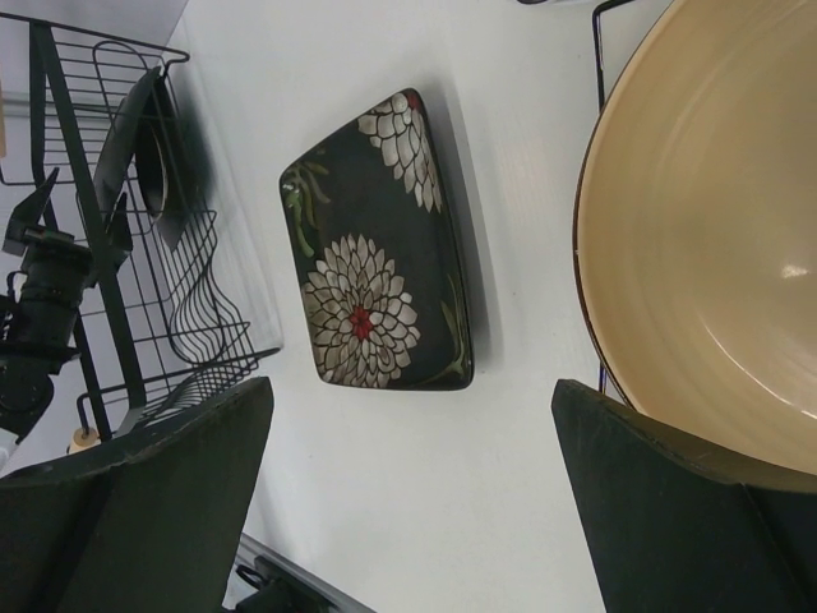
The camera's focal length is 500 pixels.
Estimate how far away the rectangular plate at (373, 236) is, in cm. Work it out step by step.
Real size ~ 19.4 cm
Edges: (350, 123), (403, 388)
Apparent size = sqrt((403 - 350)**2 + (388 - 123)**2) = 270 px
Distance from the camera = focal length * real size / apparent size = 500 * 19.4 / 270 = 35.9 cm
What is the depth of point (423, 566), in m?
0.42
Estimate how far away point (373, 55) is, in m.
0.35
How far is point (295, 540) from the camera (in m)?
0.62
